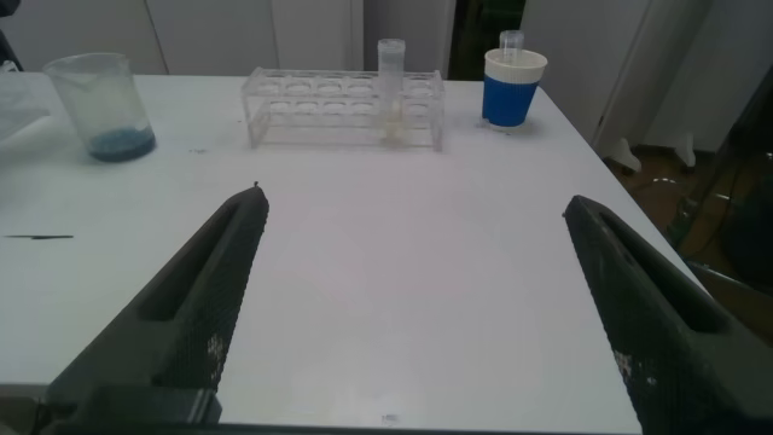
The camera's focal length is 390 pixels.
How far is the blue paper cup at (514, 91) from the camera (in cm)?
51.8
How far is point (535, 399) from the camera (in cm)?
25.0
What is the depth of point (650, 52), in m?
1.463
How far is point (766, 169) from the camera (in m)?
1.286
